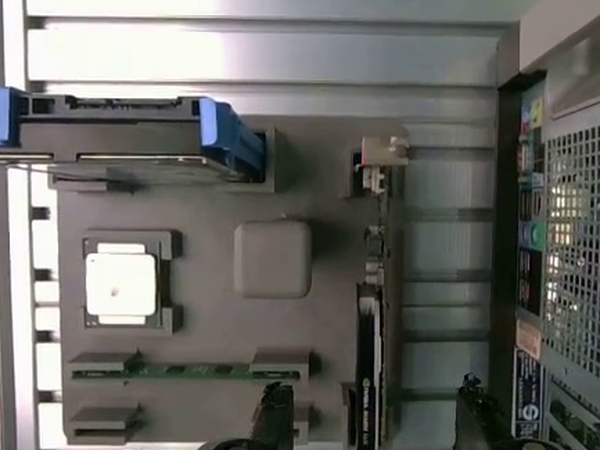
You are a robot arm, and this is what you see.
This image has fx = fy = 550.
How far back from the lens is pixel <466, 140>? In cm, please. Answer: The range from the camera to pixel <466, 140> is 34.5 cm.
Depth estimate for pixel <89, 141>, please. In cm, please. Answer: From the lens, pixel <89, 141> is about 20.2 cm away.
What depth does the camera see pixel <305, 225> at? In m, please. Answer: Pixel <305, 225> sits 0.210 m from the camera.
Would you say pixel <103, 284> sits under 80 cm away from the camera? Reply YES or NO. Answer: YES
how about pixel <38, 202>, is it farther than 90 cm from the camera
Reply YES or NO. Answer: NO
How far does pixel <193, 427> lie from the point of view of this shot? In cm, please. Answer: Pixel <193, 427> is at a depth of 35.5 cm.
